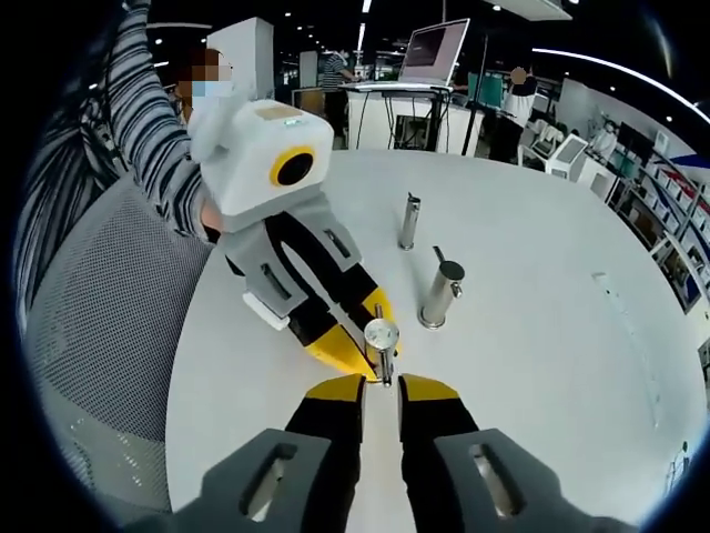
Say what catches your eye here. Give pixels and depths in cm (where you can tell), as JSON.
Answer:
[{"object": "pin", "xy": [379, 339], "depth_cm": 12.4}, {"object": "grey mesh chair", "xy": [101, 368]}]

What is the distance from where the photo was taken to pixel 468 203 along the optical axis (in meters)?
0.357

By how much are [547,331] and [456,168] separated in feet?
1.333

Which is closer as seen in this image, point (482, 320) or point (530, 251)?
point (482, 320)

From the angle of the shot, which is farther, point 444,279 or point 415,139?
point 415,139

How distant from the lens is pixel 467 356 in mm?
182

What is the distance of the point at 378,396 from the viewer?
159 mm

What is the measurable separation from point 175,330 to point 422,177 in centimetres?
46.2

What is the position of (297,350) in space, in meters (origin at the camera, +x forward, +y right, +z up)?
(0.181, -0.059, -0.065)

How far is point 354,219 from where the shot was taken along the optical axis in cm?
30.8

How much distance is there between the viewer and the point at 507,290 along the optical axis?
234 mm

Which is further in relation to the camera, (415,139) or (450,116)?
(415,139)

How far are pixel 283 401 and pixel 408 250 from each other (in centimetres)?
20.4

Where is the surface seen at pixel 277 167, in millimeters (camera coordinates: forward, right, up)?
(103, -46, 52)

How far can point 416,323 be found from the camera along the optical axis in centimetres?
20.4

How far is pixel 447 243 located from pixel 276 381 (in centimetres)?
24.2

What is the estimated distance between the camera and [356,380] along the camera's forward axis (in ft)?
0.336

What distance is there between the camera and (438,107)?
0.637 metres
